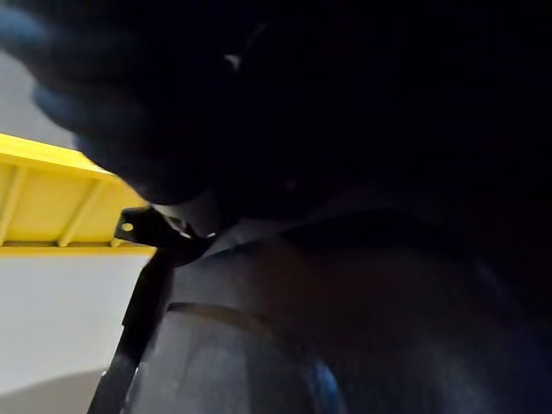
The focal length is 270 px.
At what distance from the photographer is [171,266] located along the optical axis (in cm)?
16.0

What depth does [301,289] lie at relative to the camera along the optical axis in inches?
4.28

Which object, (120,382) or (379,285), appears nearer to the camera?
(379,285)

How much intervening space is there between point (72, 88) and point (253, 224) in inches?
3.35

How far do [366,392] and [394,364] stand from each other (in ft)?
0.05

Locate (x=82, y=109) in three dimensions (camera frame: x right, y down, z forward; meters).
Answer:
(-0.066, -0.040, 0.099)

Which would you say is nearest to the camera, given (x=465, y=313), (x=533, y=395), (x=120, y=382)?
(x=533, y=395)

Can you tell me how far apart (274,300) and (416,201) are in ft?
0.24

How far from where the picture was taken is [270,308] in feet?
0.36

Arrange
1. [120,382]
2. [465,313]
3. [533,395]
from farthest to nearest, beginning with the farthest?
[120,382]
[465,313]
[533,395]

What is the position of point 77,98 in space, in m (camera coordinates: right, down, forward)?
(-0.066, -0.043, 0.096)

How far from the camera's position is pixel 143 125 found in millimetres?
109

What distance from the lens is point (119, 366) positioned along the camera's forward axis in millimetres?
170

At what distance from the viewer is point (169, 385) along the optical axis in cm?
14.2

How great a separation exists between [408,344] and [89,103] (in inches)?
5.78

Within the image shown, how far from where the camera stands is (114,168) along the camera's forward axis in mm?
120

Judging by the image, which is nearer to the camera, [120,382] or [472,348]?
[472,348]

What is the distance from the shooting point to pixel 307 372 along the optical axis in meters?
0.11

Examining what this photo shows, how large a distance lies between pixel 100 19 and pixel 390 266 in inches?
5.25

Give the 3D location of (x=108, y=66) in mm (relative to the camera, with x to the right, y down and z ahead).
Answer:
(-51, -51, 90)

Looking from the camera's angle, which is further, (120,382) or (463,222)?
(120,382)

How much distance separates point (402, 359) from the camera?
3.92 inches

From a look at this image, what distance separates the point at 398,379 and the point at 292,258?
0.06 meters
